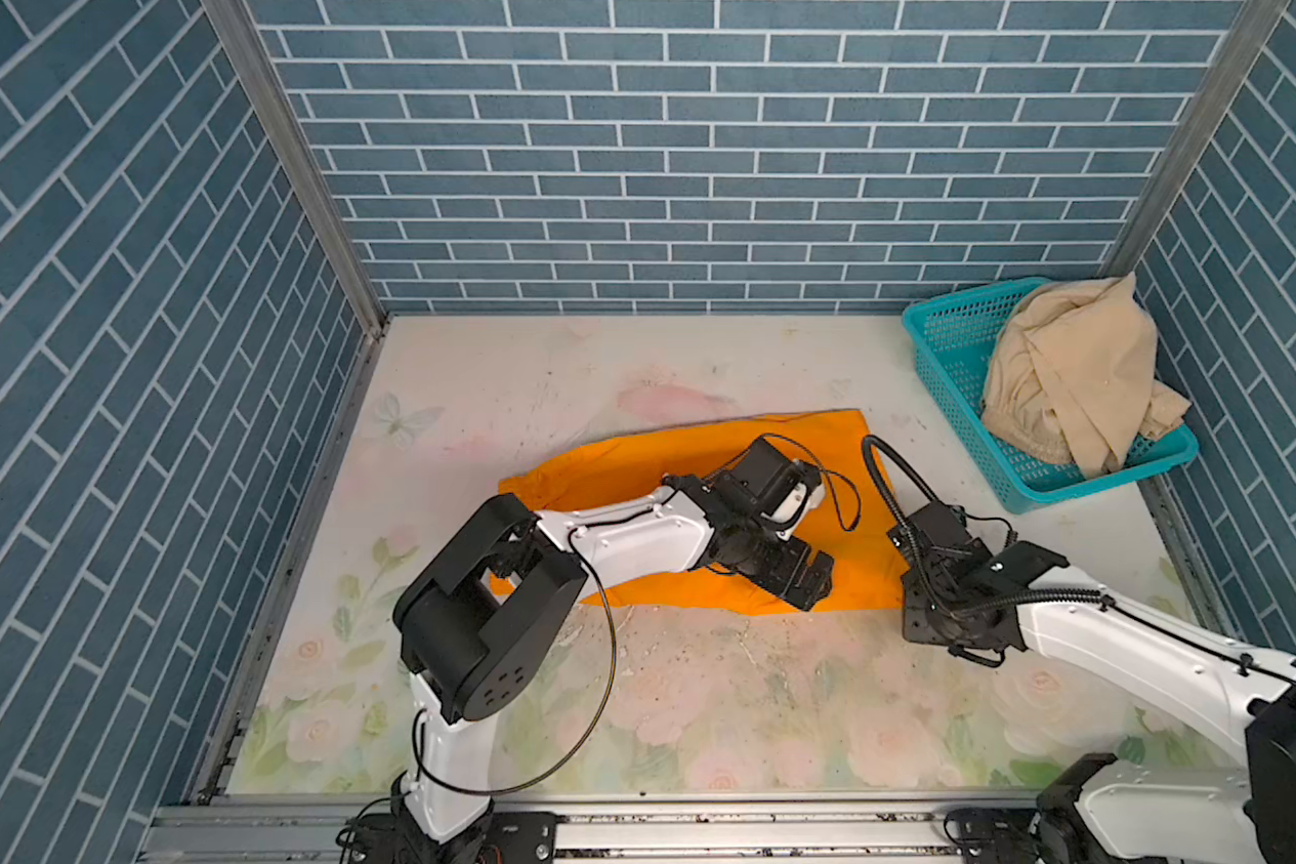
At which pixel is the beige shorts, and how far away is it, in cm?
(1073, 368), 102.3 cm
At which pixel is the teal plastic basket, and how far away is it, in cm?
(952, 335), 116.7 cm
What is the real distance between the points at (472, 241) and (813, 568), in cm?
72.9
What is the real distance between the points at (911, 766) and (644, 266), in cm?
78.8
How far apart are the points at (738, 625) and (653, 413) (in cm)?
34.7
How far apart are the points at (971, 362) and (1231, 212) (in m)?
0.387
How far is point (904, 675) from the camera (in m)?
0.874
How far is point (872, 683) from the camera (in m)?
0.867
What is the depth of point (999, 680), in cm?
86.9
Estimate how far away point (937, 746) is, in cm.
82.4
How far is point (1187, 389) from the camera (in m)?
1.044
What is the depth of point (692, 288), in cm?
124.8
